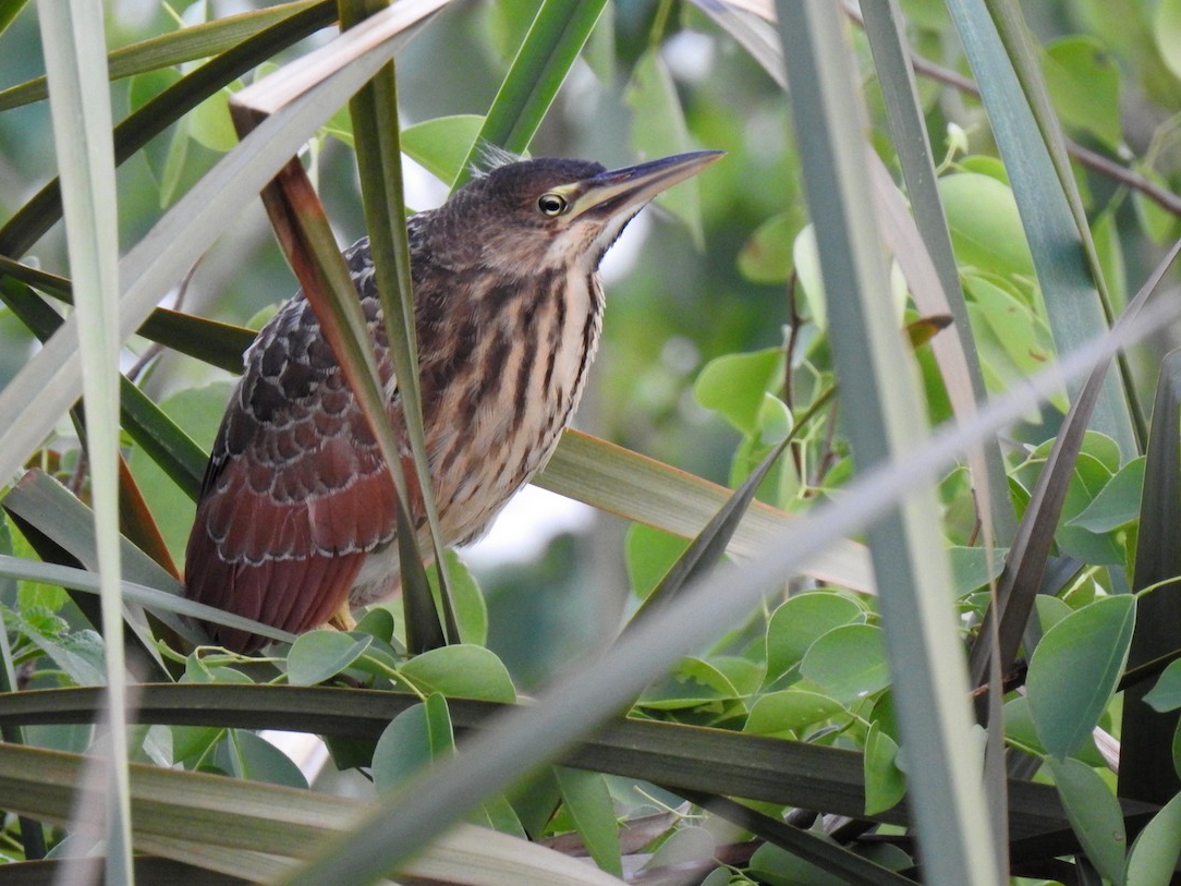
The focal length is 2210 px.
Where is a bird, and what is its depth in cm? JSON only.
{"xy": [471, 395], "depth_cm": 76.6}
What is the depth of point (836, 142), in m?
0.402
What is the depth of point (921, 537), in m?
0.396
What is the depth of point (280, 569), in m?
0.774
